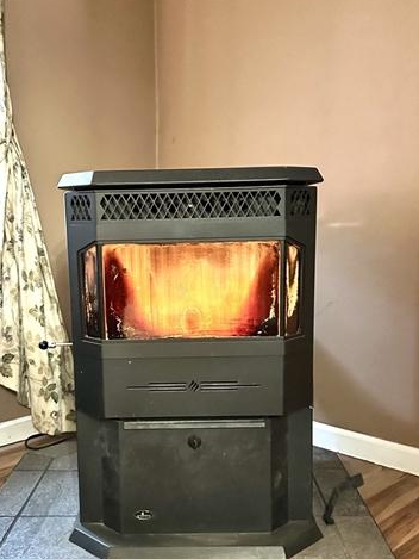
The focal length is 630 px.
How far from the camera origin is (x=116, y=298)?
1440mm

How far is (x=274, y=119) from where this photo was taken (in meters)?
2.33

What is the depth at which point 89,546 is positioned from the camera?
4.79ft

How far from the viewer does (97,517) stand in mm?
1515

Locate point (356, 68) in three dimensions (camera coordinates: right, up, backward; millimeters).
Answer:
(468, 670, -2107)

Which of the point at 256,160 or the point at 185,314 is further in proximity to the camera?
the point at 256,160

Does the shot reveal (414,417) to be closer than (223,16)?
Yes

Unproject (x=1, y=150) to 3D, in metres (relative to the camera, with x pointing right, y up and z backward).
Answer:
(-0.67, 0.42, -2.04)

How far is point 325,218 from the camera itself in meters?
2.21

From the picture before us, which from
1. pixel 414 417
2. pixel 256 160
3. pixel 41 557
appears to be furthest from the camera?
pixel 256 160

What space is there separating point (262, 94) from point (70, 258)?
1.21m

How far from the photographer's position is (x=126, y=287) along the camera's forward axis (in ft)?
4.73

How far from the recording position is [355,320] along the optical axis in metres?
2.15

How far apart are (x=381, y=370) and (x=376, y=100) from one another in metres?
0.86

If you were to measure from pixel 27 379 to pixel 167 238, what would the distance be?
1064 mm

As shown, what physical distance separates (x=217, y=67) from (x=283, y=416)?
1526 millimetres

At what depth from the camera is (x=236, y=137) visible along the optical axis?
2.45m

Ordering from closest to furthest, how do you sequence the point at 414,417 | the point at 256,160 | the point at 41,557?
the point at 41,557, the point at 414,417, the point at 256,160

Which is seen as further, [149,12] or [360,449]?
[149,12]

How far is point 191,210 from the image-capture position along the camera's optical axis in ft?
4.60

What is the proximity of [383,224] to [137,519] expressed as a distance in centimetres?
120

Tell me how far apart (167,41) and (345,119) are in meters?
0.93

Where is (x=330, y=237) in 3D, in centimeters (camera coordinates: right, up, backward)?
(41, 14, -221)
